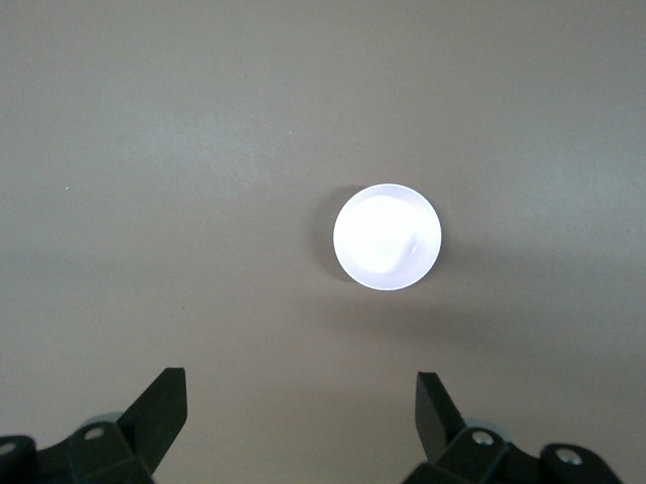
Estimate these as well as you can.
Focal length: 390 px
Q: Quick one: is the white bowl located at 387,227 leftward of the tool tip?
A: no
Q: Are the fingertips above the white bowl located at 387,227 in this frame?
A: no
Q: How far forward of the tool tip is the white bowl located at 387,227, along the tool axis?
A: around 30.8cm
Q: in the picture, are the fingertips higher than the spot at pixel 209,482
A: yes
